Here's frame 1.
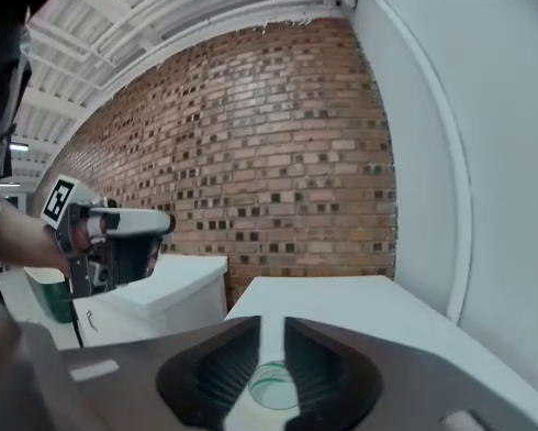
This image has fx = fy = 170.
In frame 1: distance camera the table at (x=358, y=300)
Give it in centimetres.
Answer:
45.7 cm
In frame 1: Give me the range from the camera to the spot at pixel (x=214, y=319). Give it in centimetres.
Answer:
68.3 cm
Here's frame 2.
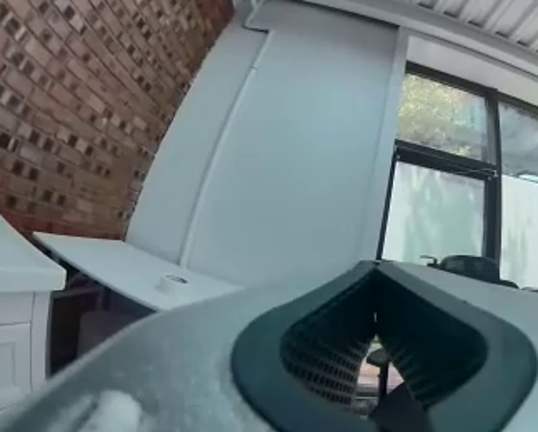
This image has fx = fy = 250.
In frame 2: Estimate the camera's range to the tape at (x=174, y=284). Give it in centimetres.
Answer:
96.0 cm
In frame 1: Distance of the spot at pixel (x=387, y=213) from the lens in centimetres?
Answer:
66.8 cm
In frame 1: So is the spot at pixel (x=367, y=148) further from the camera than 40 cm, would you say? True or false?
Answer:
true
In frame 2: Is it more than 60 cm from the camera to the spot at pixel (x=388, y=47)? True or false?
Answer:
true
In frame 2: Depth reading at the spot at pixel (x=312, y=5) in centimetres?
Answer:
152.9 cm
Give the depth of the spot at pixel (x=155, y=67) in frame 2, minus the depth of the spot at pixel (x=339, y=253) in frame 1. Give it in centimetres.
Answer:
54.5 cm
